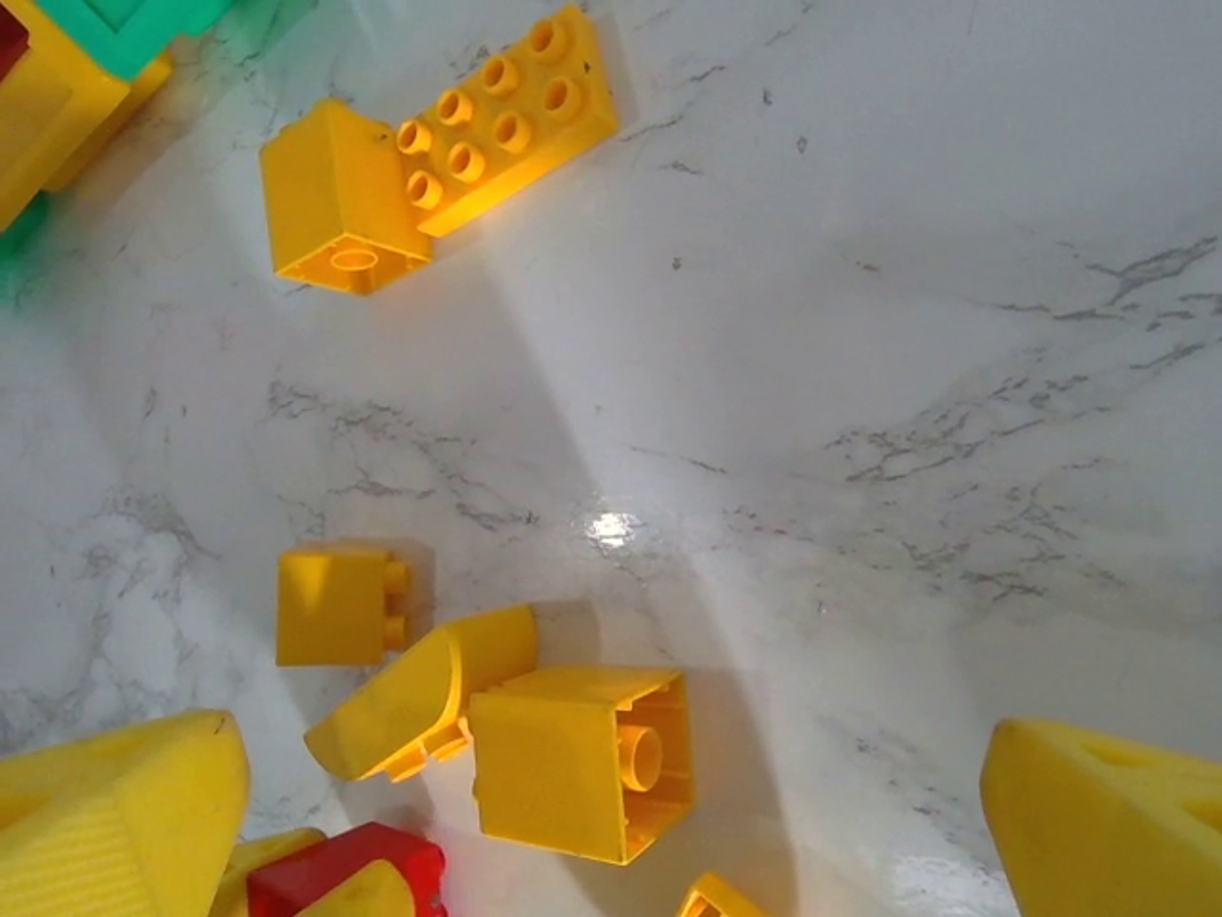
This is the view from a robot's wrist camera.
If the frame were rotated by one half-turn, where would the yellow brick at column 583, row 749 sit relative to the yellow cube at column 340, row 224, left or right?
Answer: left
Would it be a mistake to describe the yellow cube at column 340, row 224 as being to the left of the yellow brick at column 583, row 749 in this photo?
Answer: no
